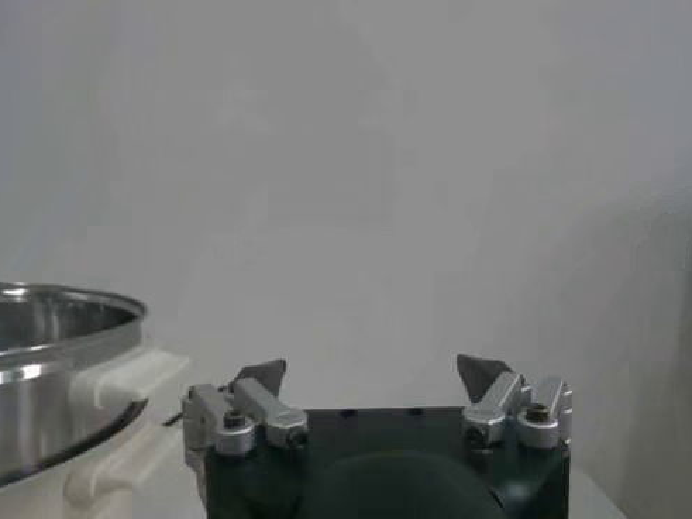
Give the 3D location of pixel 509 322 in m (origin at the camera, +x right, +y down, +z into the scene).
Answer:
(0.220, 0.084, 0.616)

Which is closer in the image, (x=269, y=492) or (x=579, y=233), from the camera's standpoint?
(x=269, y=492)

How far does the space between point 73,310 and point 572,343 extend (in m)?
0.597

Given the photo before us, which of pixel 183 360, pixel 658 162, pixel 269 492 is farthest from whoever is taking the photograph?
pixel 658 162

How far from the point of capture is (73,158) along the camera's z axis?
2.023 ft

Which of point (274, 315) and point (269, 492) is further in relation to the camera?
point (274, 315)

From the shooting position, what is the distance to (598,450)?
62.1 centimetres

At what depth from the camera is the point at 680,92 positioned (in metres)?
0.582

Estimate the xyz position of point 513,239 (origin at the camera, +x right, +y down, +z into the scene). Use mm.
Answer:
(223, -27, 609)

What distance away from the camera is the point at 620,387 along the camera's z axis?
614mm

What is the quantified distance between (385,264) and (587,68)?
361 mm

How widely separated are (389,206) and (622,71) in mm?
344

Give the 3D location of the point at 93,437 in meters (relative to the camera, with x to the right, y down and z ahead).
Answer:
(-0.165, 0.117, 0.305)

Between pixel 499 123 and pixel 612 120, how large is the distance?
146mm

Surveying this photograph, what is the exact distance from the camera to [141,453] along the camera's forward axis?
1.114ft

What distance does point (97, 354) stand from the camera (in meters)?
0.306

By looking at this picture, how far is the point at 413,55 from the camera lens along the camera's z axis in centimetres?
59.7

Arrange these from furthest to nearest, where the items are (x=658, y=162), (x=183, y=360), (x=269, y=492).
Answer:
(x=658, y=162), (x=183, y=360), (x=269, y=492)

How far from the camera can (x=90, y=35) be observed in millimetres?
603

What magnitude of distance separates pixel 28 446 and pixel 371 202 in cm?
45.2

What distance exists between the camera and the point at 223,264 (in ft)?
2.044

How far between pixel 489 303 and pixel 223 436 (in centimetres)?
52.7
